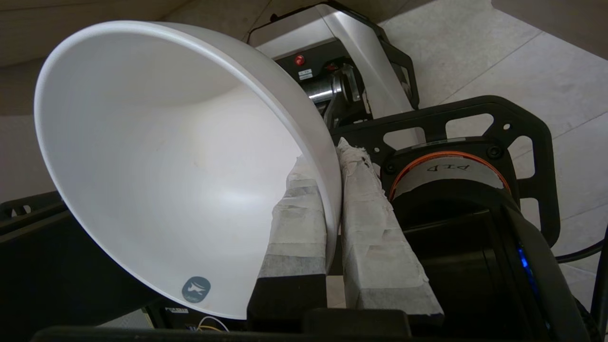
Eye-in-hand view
distance from camera to the point at column 438, row 98 in cm? Approximately 105.5 cm
Which of these two is further from the camera: the point at column 493, row 91, the point at column 6, row 209? The point at column 493, row 91
What's the distance from my viewpoint to the point at column 345, row 89 in cm? Approximately 92.8 cm
What's the camera's distance to the point at column 428, row 26 in cm? Approximately 95.3 cm
